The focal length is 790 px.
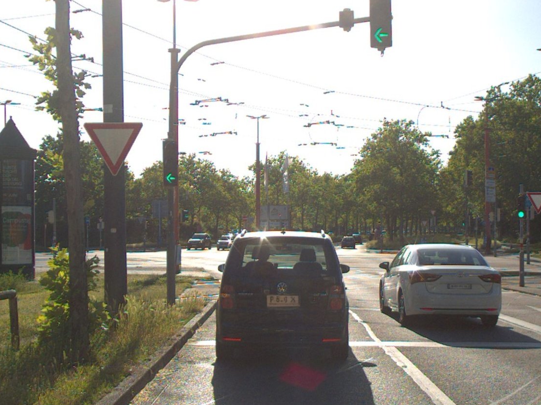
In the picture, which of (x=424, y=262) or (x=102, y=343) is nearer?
(x=102, y=343)

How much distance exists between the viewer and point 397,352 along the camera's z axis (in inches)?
421

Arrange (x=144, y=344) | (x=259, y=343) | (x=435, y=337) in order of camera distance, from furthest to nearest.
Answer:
(x=435, y=337)
(x=144, y=344)
(x=259, y=343)

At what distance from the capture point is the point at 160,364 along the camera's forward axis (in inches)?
354

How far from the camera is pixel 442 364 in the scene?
966 centimetres

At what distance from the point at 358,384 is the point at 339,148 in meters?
27.6

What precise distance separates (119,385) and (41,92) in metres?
3.62

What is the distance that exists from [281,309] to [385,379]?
4.85 feet

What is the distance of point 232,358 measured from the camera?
9706mm

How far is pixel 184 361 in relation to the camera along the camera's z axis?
32.5 feet

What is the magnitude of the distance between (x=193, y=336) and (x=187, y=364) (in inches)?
104

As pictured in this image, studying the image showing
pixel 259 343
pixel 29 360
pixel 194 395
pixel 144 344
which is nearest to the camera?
pixel 194 395

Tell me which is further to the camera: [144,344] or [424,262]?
[424,262]

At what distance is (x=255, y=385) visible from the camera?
8.20 meters

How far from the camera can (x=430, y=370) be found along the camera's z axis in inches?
363

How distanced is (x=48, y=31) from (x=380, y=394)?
5.43 m

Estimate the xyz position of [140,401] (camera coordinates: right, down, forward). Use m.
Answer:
(-1.23, 1.80, 7.40)

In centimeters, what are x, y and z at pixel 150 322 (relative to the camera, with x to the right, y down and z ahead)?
(-165, 158, 1082)

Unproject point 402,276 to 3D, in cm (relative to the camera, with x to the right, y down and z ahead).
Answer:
(247, 132, 1459)

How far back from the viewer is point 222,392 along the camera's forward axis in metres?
7.95

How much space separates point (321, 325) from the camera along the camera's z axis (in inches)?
366

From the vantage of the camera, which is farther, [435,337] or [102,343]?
[435,337]

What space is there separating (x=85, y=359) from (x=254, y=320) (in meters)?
1.99
